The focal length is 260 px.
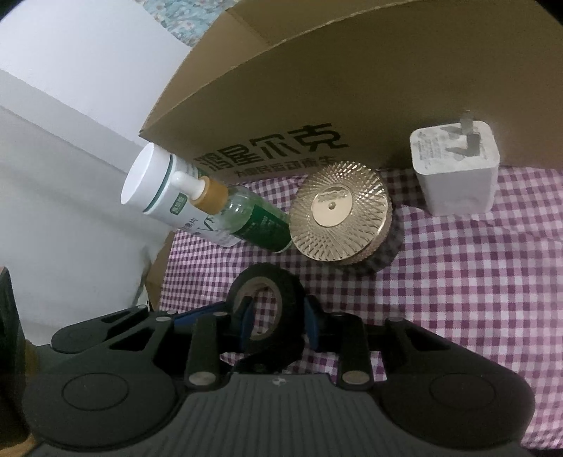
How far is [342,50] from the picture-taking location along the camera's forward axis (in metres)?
0.081

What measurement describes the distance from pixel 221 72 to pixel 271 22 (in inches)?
3.92

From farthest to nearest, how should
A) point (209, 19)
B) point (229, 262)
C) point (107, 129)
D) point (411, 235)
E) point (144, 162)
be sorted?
point (209, 19) → point (107, 129) → point (229, 262) → point (144, 162) → point (411, 235)

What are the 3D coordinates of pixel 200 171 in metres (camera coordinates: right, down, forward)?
(-0.060, -0.053, 0.188)

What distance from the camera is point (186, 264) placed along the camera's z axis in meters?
0.271

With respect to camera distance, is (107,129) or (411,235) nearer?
(411,235)

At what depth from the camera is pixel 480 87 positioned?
0.229 feet

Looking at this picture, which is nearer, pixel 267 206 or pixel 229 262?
pixel 267 206

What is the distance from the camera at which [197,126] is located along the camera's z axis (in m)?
0.159

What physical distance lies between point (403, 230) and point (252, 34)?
299 millimetres

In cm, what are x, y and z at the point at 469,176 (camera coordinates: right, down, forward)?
(8.2, -2.8, 9.0)

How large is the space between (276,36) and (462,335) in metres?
0.356

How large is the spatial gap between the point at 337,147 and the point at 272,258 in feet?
0.307

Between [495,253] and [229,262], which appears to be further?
[229,262]

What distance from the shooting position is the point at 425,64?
2.85 inches

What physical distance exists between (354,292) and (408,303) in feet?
0.112

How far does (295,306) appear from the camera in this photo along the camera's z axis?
15.2 centimetres

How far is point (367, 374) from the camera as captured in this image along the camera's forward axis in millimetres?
58

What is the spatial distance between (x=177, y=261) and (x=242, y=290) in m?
0.134

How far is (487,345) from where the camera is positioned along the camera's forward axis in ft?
0.304

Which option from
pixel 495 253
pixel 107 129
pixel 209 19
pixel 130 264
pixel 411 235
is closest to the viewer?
pixel 495 253

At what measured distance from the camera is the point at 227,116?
0.471 feet

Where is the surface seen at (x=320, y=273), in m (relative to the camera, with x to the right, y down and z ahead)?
(0.026, 0.021, 0.169)
